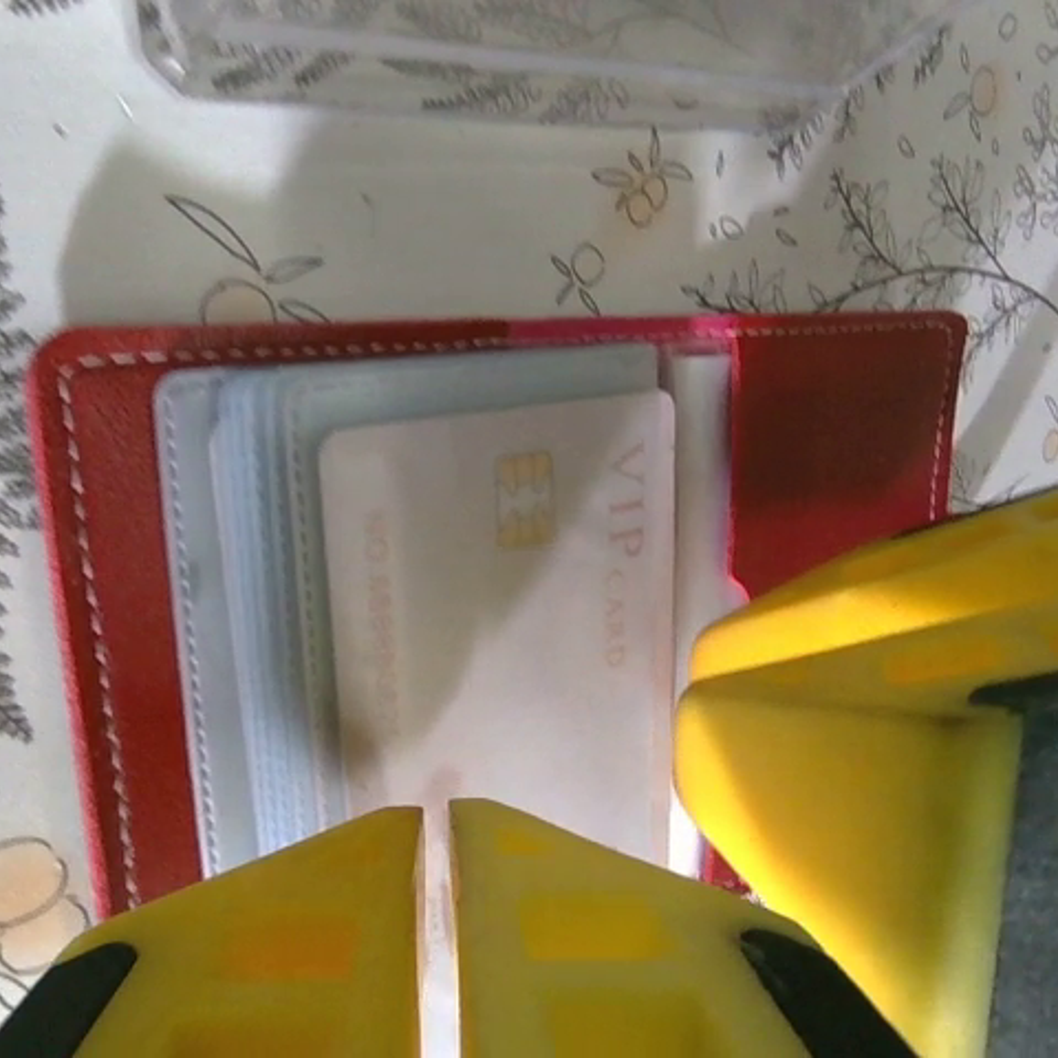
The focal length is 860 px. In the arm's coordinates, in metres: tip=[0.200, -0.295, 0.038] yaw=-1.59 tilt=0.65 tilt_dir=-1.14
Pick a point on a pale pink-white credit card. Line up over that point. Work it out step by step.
Pale pink-white credit card: pixel (481, 596)
Spot straight below the gripper: (395, 811)
Gap right in the image ~ 0.012 m
Gap up in the image ~ 0.024 m
Image right, in the arm's axes = (cos(yaw), sin(yaw)) = (cos(-1.59), sin(-1.59)) = (-0.019, -1.000)
Image up, in the arm's axes = (-sin(yaw), cos(yaw)) = (1.000, -0.019)
Move = gap right * image right + gap up * image up = 0.012 * (-0.019, -1.000) + 0.024 * (1.000, -0.019) = (0.024, -0.012) m
New position = tip + move = (0.200, -0.295) + (0.024, -0.012) = (0.224, -0.307) m
Length of the move = sqrt(0.024**2 + (-0.012)**2) = 0.027 m
Lined up before the move (within 0.02 m)? 0.027 >= 0.02, so no
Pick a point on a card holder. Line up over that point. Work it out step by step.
Card holder: pixel (120, 618)
Spot straight below the gripper: (395, 811)
Gap right in the image ~ -0.026 m
Gap up in the image ~ 0.024 m
Image right, in the arm's axes = (cos(yaw), sin(yaw)) = (cos(-1.59), sin(-1.59)) = (-0.019, -1.000)
Image up, in the arm's axes = (-sin(yaw), cos(yaw)) = (1.000, -0.019)
Move = gap right * image right + gap up * image up = -0.026 * (-0.019, -1.000) + 0.024 * (1.000, -0.019) = (0.024, 0.026) m
New position = tip + move = (0.200, -0.295) + (0.024, 0.026) = (0.224, -0.269) m
Length of the move = sqrt(0.024**2 + 0.026**2) = 0.035 m
Lined up before the move (within 0.02 m)? 0.035 >= 0.02, so no
